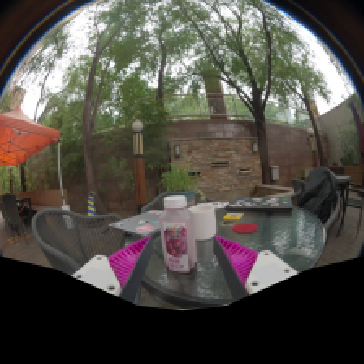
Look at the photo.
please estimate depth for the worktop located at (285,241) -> roughly 0.29 m
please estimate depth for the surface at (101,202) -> roughly 3.06 m
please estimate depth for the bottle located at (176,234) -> roughly 0.23 m
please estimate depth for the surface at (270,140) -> roughly 3.60 m
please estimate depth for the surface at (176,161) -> roughly 3.48 m
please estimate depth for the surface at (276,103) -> roughly 3.48 m
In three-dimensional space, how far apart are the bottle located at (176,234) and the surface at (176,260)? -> roughly 0.06 m
